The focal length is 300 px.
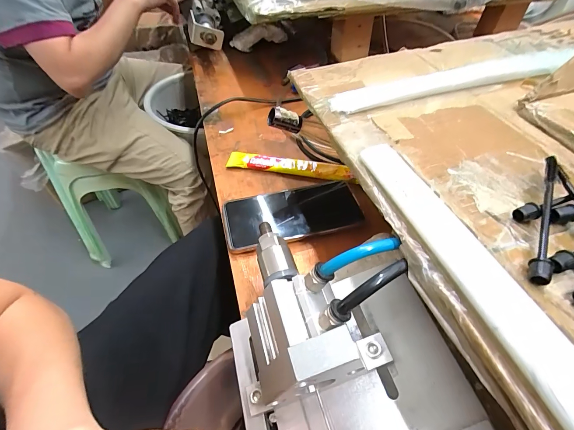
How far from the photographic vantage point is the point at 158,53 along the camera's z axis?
4.525 ft

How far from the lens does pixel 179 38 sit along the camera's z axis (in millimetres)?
1564

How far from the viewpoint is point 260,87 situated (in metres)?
0.60

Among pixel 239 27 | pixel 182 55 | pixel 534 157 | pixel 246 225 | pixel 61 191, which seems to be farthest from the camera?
pixel 182 55

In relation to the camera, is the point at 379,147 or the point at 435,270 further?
the point at 379,147

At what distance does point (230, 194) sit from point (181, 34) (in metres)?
1.47

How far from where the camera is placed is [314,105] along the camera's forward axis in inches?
12.15

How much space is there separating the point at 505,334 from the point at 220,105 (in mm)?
477

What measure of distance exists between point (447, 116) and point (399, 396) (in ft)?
0.77

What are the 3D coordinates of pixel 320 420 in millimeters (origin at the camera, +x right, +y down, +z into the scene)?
(23, 143, 212)

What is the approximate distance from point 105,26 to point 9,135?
74.9cm

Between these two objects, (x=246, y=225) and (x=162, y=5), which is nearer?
(x=246, y=225)

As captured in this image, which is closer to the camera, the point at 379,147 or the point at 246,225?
the point at 379,147

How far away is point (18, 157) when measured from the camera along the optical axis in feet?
3.42

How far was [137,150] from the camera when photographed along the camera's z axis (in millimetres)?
762

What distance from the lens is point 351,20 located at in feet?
1.90

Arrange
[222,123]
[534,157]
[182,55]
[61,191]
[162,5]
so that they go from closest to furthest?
[534,157]
[222,123]
[162,5]
[61,191]
[182,55]

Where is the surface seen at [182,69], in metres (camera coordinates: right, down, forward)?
(-0.372, -0.518, 1.079)

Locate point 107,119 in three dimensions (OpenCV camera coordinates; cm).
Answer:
(-43.6, -23.2, 73.7)

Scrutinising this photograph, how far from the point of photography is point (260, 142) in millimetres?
481

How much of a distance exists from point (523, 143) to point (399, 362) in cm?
20.0

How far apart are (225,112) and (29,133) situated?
0.56 metres

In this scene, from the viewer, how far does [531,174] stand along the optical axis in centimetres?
22.1
